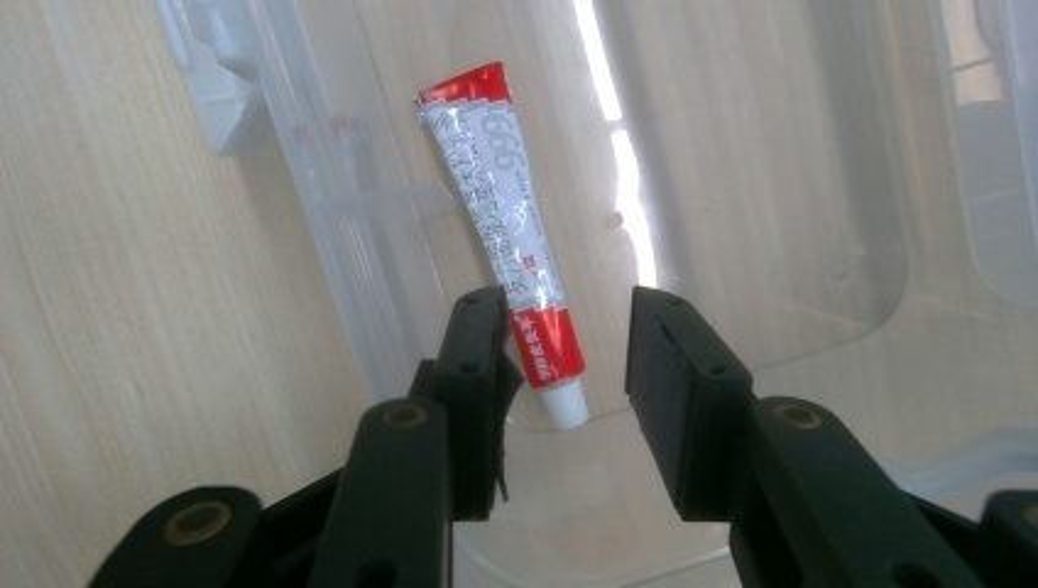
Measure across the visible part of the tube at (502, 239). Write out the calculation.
Actual size ~ 12.5 cm
Edge pixels: (457, 76), (553, 425)
Apparent size = sqrt((553 - 457)**2 + (425 - 76)**2) = 362 px
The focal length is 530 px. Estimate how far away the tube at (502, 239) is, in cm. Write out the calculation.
Distance = focal length * actual size / apparent size = 530 * 12.5 / 362 = 18.3 cm
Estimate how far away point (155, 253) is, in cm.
19.4
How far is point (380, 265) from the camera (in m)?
0.199
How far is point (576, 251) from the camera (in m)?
0.201
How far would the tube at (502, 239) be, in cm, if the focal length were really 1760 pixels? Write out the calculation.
Distance = focal length * actual size / apparent size = 1760 * 12.5 / 362 = 60.8 cm
